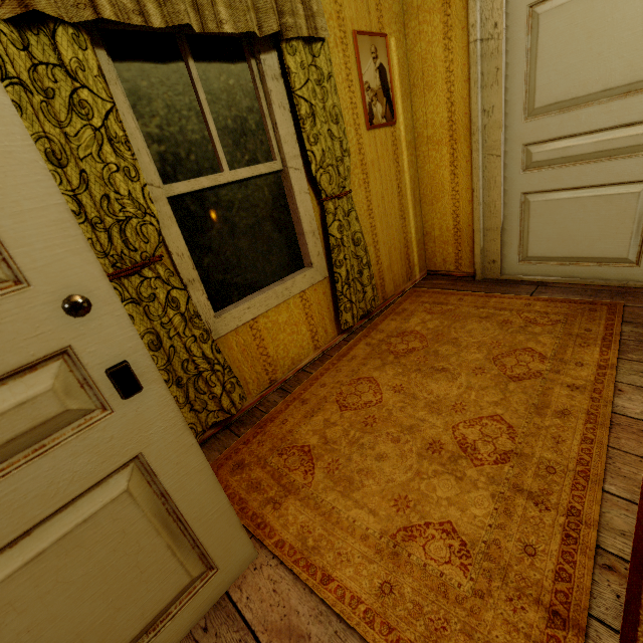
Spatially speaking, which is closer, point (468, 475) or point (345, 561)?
point (345, 561)

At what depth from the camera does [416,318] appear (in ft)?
9.18

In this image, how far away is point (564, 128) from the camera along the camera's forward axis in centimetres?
238

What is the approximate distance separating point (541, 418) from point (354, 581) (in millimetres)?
1168

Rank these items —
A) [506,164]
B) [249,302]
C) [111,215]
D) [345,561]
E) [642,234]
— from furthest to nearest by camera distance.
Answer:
[506,164] → [642,234] → [249,302] → [111,215] → [345,561]

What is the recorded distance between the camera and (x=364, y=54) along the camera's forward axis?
245cm

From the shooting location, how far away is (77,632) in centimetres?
89

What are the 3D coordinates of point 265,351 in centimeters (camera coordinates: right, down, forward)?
(-39, 21, 225)

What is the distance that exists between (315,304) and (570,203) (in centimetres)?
217

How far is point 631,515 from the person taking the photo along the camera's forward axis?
3.85 feet

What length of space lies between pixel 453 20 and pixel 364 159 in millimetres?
1209

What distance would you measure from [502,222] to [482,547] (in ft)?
8.84

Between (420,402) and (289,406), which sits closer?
(420,402)

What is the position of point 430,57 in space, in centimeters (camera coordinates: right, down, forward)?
(92, -222, 270)

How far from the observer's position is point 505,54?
241 centimetres

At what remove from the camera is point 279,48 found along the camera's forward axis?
77.3 inches

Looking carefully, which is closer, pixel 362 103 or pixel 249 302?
pixel 249 302

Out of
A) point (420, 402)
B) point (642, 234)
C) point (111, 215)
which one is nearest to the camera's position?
point (111, 215)

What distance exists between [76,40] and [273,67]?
1057mm

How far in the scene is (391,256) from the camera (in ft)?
10.3

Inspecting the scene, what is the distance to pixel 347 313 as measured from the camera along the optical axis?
263 cm

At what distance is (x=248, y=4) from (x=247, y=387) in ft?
6.99

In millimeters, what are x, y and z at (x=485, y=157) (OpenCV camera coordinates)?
(1408, -1408, 2756)
